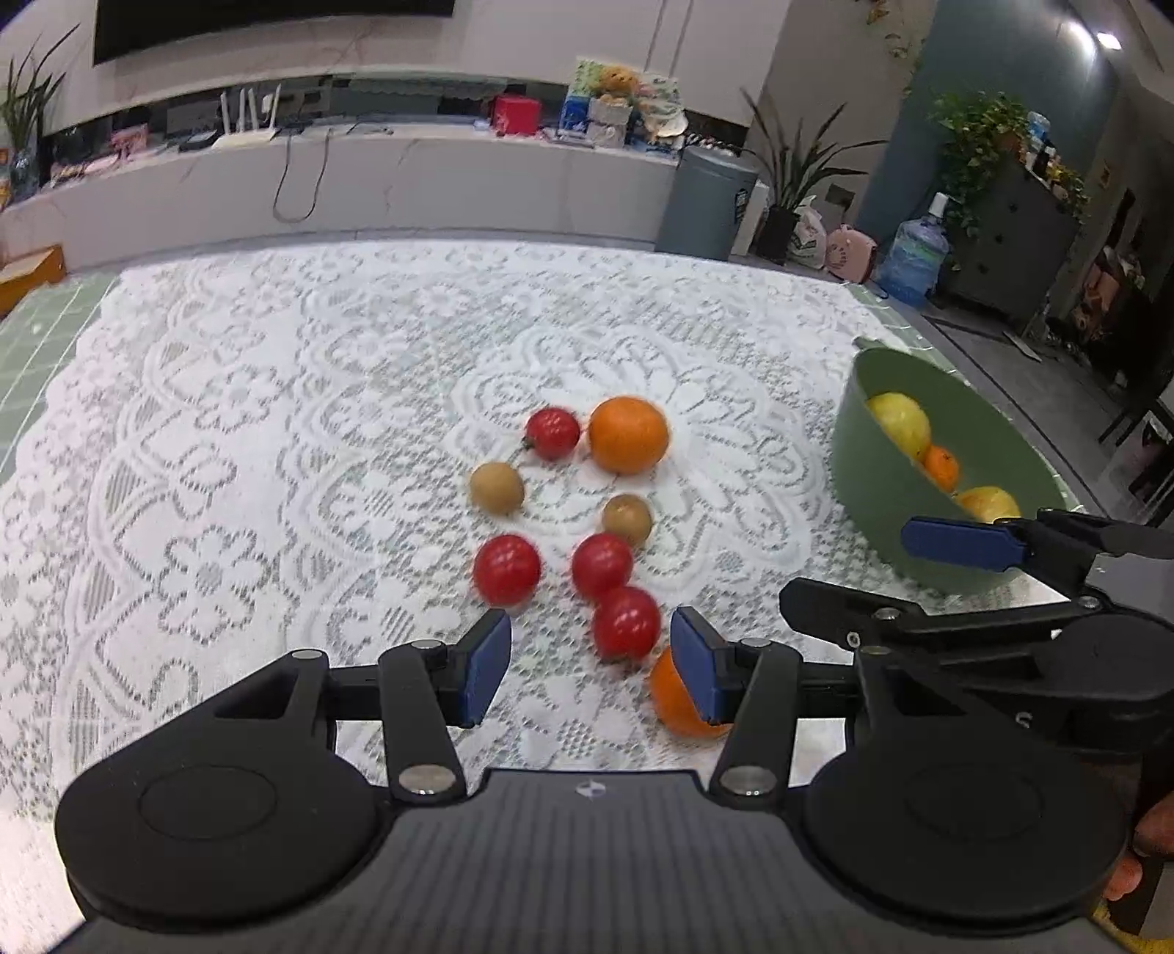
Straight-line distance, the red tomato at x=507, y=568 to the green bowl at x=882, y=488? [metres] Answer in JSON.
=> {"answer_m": 0.212}
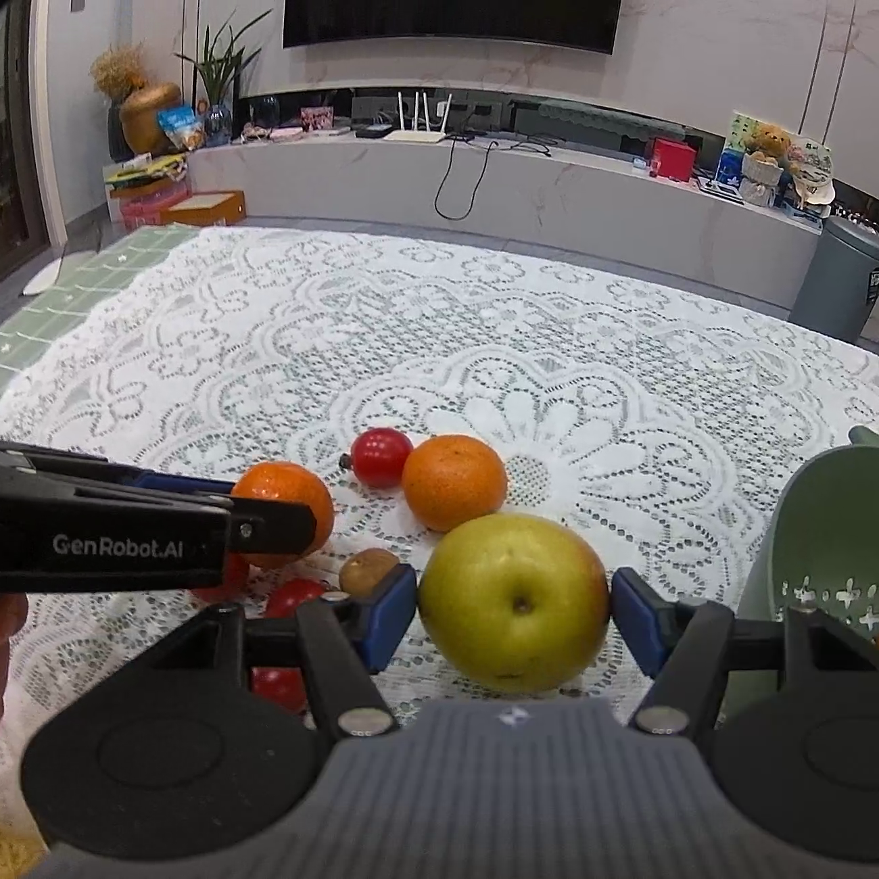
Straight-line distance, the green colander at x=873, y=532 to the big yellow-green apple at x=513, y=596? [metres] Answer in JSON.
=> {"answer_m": 0.206}
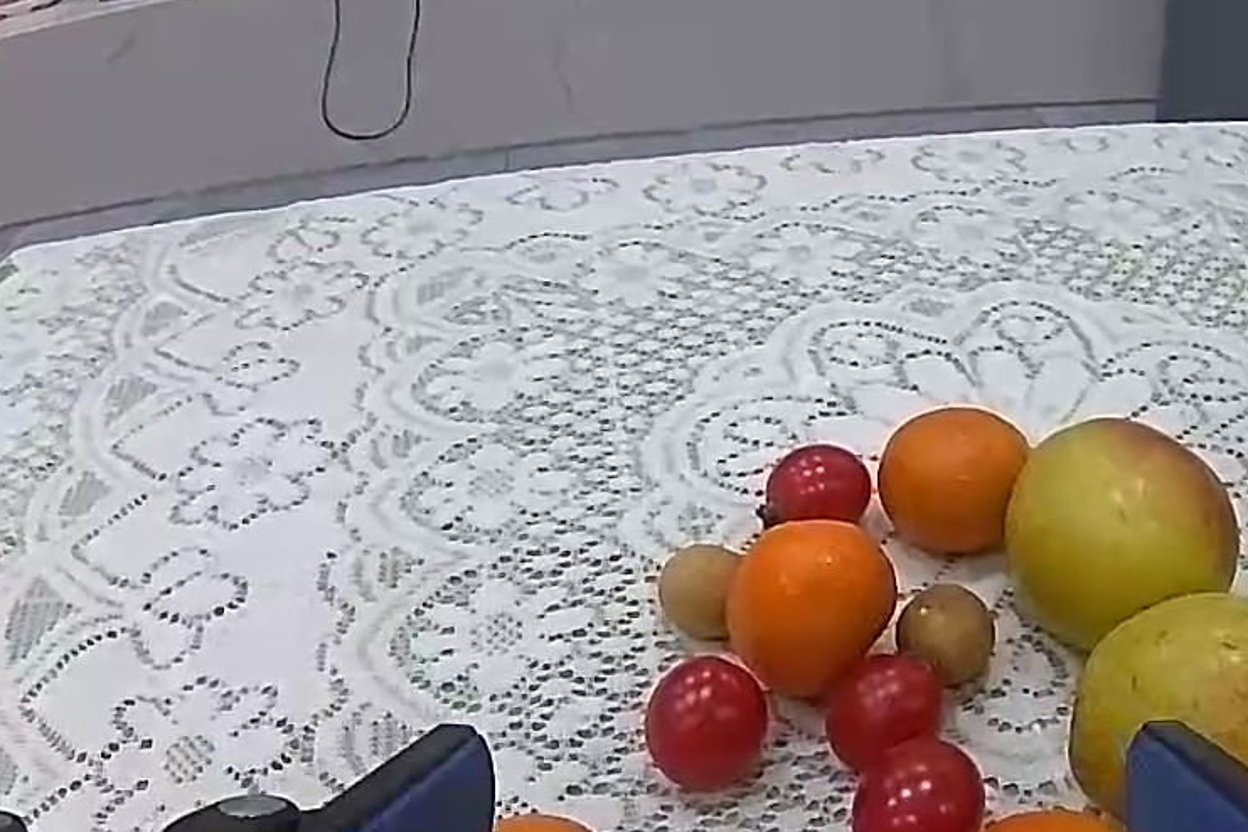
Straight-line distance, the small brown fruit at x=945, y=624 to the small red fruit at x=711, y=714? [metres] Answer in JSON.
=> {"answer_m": 0.069}
